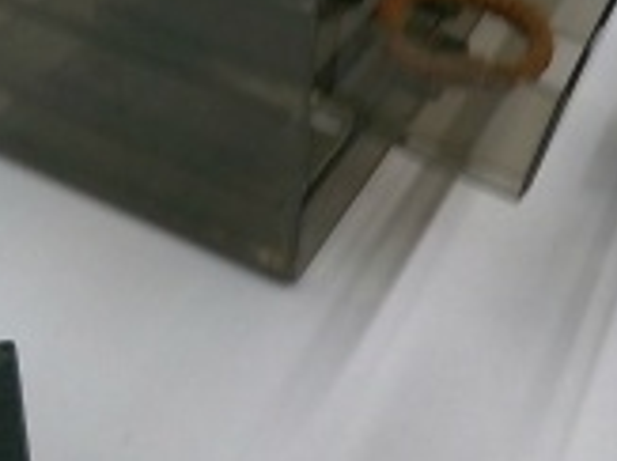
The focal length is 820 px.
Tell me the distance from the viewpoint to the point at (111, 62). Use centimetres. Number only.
24.3
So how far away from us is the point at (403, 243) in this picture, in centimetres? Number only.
29.1
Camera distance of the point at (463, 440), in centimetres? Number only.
23.8
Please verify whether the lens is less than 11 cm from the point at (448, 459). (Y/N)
N
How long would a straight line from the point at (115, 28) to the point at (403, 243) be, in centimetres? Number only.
11.9
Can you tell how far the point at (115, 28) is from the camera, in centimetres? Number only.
23.3
